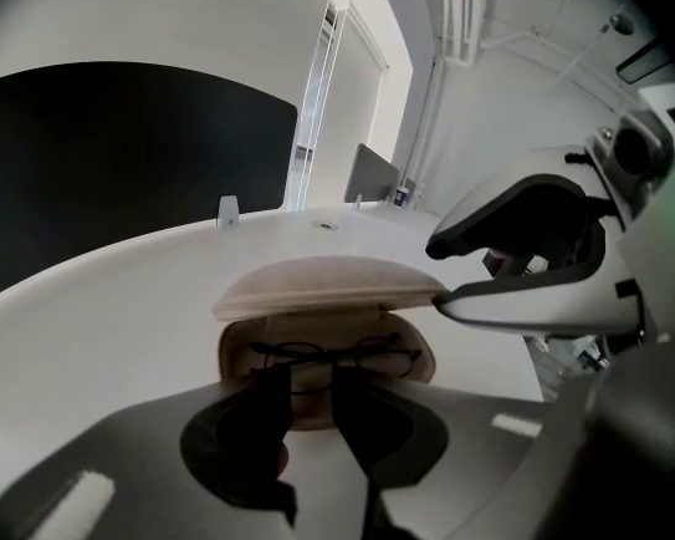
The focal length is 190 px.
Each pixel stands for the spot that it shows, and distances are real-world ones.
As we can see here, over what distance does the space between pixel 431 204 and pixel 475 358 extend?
2889mm

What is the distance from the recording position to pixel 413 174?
2356 mm

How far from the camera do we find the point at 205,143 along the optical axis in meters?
0.213

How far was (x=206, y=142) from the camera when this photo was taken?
213 mm

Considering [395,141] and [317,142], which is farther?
[395,141]

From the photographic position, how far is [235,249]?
0.833ft

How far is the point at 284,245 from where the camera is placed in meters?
0.306

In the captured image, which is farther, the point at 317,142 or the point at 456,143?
the point at 456,143

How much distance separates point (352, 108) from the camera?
2.954ft

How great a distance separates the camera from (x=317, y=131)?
748mm

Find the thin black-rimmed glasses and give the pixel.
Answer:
[335, 357]

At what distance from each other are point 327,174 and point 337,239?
73.1 cm

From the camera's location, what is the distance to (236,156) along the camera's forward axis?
270 millimetres

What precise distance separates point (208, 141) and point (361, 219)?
19.54 inches

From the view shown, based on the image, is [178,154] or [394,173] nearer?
[178,154]

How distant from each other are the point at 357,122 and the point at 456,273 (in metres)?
1.111

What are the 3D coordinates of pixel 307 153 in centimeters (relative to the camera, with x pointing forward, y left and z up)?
(79.9, 12.9, 55.0)

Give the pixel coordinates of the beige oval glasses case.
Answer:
(239, 352)

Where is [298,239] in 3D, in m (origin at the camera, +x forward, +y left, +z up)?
(0.346, 0.072, 0.058)
